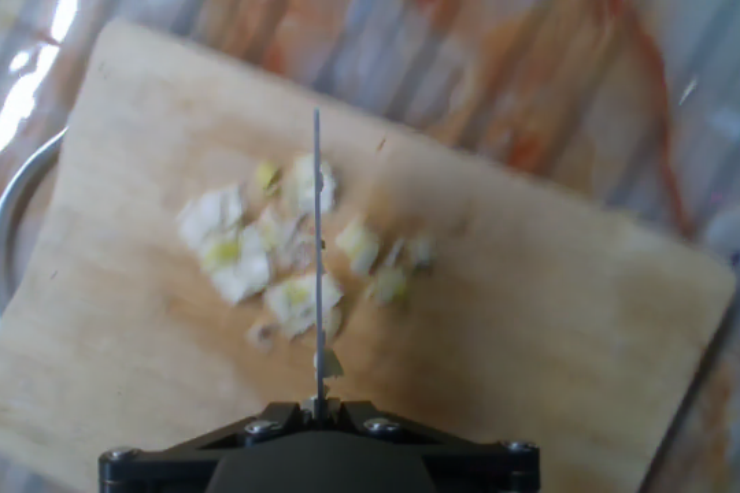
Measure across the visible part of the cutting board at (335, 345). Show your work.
Physical span ≈ 32.5 cm
Opposite edges: (43, 230), (647, 468)
Apparent span = √((647 − 43)² + (468 − 230)²) = 649 px
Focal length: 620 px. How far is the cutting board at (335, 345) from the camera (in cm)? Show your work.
Distance from the camera = focal length × physical span / apparent span = 620 × 32.5 / 649 = 31.0 cm
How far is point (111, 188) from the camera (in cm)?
31.6
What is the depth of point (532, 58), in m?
0.31
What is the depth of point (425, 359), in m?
0.31
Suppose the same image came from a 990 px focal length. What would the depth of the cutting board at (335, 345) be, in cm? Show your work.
Distance from the camera = focal length × physical span / apparent span = 990 × 32.5 / 649 = 49.6 cm
